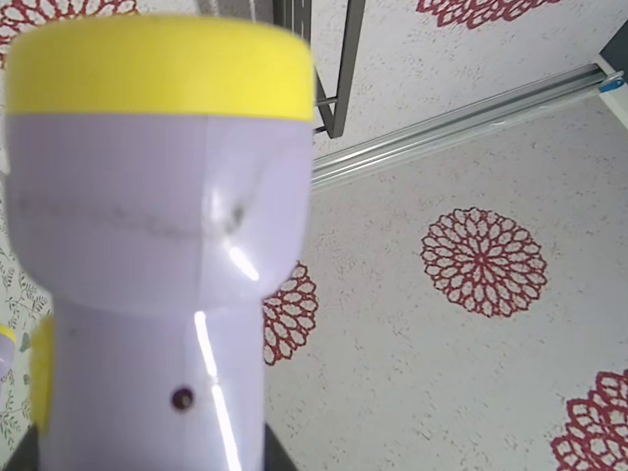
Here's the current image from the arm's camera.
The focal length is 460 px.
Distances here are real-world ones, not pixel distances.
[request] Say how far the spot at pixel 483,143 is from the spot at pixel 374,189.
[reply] 0.192 meters
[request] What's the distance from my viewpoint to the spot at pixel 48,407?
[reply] 0.060 meters
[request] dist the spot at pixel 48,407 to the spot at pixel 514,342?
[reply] 0.831 meters
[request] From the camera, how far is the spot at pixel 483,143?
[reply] 0.924 meters
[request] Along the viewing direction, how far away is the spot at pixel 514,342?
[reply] 0.825 meters
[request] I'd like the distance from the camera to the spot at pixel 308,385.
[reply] 0.790 meters
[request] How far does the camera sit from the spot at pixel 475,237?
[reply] 0.873 meters
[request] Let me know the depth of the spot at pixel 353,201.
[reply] 0.889 meters
